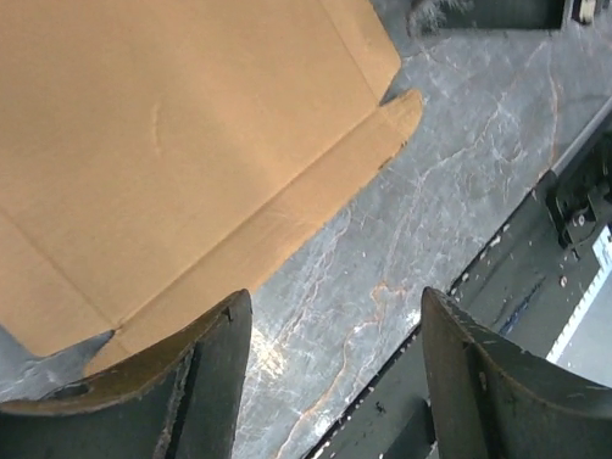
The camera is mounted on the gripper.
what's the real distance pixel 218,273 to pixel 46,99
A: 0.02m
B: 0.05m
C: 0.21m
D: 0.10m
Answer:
D: 0.10m
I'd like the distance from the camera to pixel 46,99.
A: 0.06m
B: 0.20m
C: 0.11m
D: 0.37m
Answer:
B: 0.20m
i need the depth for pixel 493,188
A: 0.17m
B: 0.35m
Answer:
B: 0.35m
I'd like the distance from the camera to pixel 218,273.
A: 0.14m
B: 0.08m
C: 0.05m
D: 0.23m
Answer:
D: 0.23m
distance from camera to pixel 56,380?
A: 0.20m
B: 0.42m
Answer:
A: 0.20m
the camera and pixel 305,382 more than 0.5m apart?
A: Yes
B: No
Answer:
B: No
